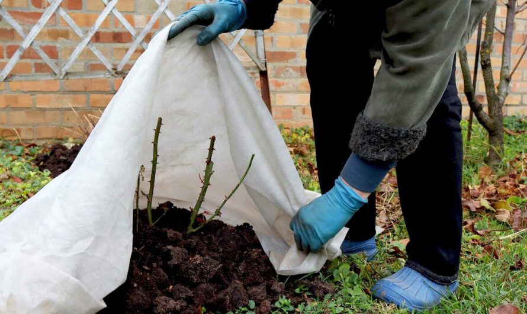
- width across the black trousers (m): 0.44
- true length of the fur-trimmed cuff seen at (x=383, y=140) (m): 0.17
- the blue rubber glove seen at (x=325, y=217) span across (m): 0.11
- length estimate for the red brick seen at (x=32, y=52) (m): 0.25
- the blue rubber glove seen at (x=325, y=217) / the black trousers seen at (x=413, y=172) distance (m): 0.27
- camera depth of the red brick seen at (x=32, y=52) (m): 3.81
